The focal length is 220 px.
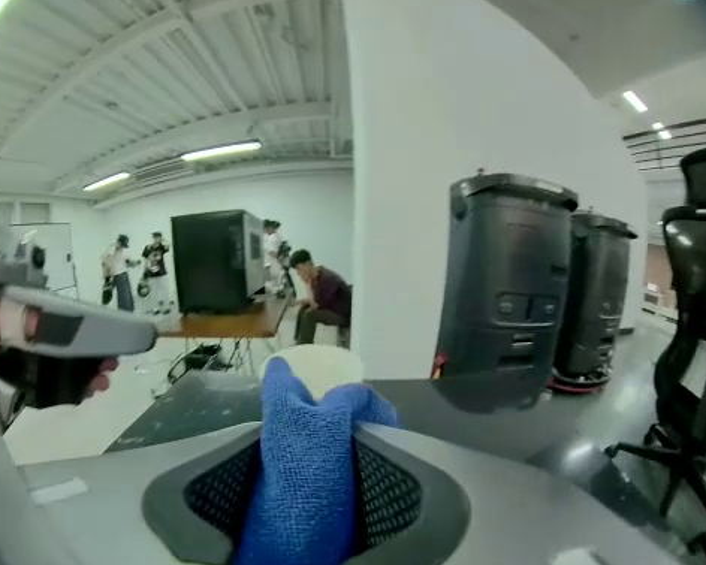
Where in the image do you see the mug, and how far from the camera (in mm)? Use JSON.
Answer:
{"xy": [316, 366], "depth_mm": 176}

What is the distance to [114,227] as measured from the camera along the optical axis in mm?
3112

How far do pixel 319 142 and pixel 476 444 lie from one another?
3842 millimetres

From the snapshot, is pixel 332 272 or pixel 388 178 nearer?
pixel 388 178

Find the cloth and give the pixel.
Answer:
(304,496)

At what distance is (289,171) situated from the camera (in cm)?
356.3

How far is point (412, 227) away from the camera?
1.985ft

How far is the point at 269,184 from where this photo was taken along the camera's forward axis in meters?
3.62

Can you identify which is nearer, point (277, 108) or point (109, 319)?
point (109, 319)

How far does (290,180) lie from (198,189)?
1.73m

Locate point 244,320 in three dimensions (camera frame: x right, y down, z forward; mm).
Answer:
(-467, 160, 890)

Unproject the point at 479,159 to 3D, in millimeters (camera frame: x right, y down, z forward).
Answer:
(652, -629, 1056)

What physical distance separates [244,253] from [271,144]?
2.95 m

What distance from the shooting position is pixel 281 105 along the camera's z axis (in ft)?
7.66

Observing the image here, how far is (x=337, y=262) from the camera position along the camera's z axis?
3.94 m

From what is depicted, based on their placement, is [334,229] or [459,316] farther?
[334,229]

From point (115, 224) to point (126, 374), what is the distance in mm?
3891

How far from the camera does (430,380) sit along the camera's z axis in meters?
0.30

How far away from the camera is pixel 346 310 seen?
206.7cm
